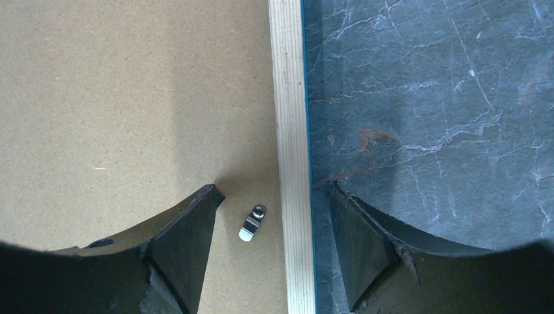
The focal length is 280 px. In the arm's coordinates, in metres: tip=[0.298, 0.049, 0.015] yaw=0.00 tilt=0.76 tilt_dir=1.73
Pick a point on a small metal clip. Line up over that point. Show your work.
Small metal clip: pixel (251, 226)
Spot straight below the gripper: (272, 189)
Gap right in the image ≈ -0.012 m
Gap up in the image ≈ -0.020 m
Image right, in the arm's axes = (cos(yaw), sin(yaw)) = (cos(0.00), sin(0.00)) = (1.000, 0.000)
Image up, in the arm's axes = (-sin(yaw), cos(yaw)) = (0.000, 1.000)
Move = gap right · image right + gap up · image up = -0.012 · (1.000, 0.000) + (-0.020) · (0.000, 1.000) = (-0.012, -0.020) m
New position = tip + move = (0.298, 0.049) + (-0.012, -0.020) = (0.286, 0.029) m
Distance to move = √((-0.012)² + (-0.020)²) = 0.023 m
Lined up before the move (within 0.02 m)? 0.023 ≥ 0.02, so no
